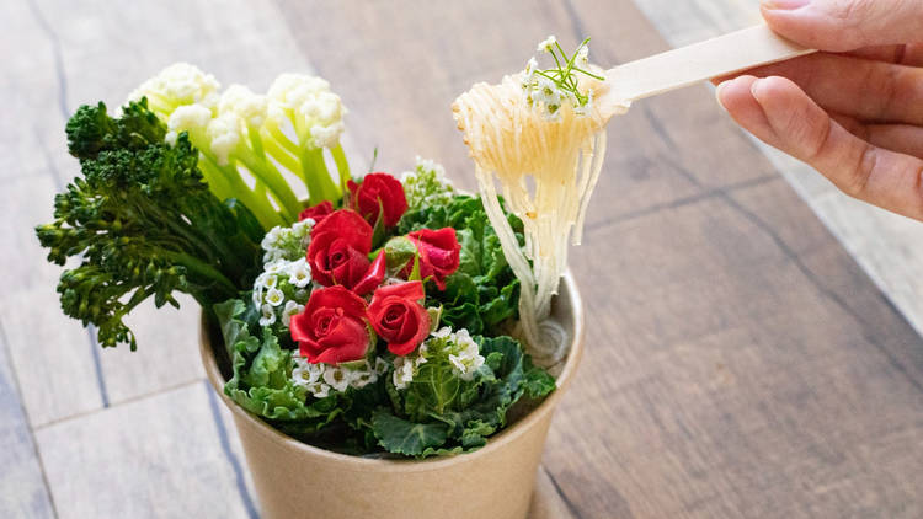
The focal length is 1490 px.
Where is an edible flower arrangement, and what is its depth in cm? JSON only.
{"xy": [295, 267], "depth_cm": 45.0}
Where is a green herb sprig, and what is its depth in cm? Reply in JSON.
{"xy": [559, 79], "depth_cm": 43.3}
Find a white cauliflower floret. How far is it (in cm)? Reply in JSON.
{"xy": [177, 89], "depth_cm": 47.1}
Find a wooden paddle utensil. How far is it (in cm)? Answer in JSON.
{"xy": [694, 67], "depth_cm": 44.0}
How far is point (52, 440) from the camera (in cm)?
54.6
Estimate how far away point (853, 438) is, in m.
0.552
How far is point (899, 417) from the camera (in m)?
0.559
